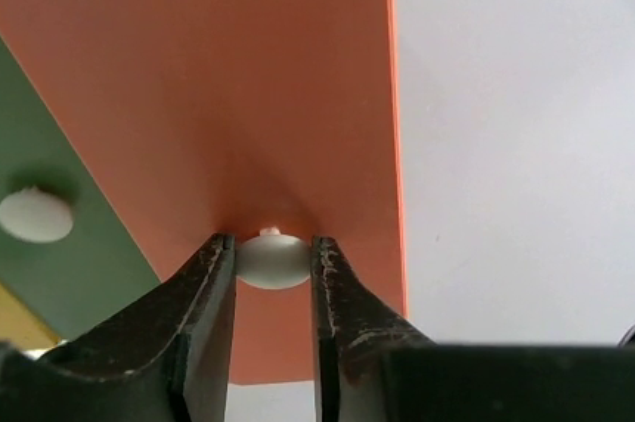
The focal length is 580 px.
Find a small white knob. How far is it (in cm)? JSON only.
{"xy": [31, 214], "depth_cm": 17.0}
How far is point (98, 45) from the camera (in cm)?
10.8
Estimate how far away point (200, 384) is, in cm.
9.8
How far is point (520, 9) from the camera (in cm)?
51.7
